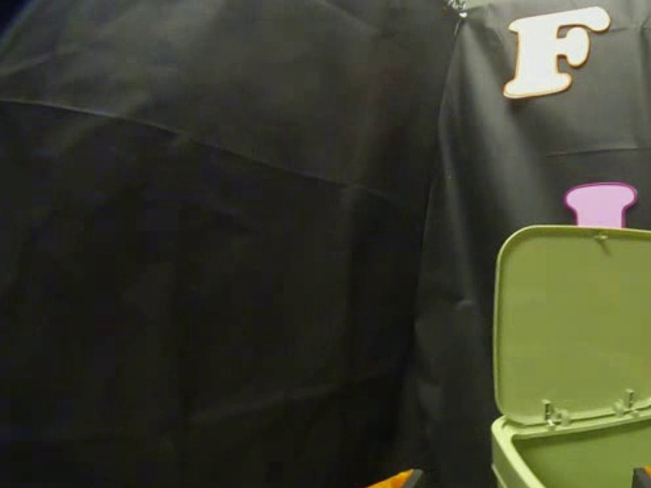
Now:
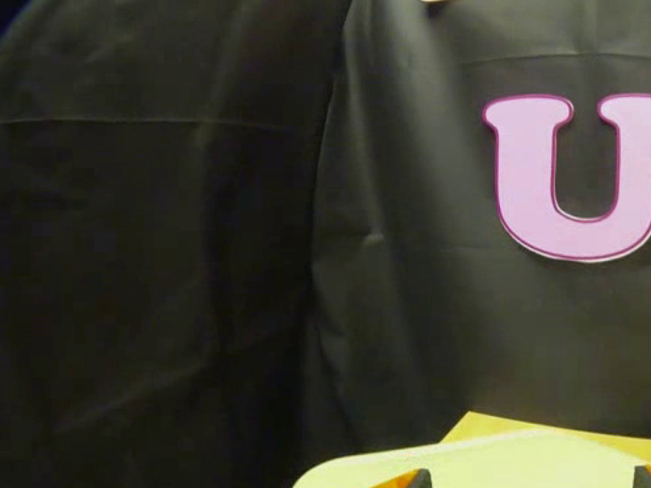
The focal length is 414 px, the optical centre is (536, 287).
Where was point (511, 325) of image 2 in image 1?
hidden
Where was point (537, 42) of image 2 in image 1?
[603, 138]
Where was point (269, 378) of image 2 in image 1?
[375, 411]
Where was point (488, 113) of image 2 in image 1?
[569, 198]
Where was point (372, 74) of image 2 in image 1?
[465, 160]
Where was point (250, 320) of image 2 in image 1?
[366, 358]
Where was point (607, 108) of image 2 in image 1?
out of view
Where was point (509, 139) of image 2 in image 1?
[587, 220]
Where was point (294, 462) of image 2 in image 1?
out of view
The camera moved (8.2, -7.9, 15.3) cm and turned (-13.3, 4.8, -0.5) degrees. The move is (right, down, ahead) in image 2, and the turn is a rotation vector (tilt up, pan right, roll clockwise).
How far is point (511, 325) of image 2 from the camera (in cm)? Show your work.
In image 1: hidden, so can't triangulate
Estimated depth ≈ 72.0 cm
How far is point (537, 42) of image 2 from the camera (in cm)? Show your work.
In image 1: (603, 138)
Lens distortion: too large to triangulate
Estimated depth ≈ 57.8 cm
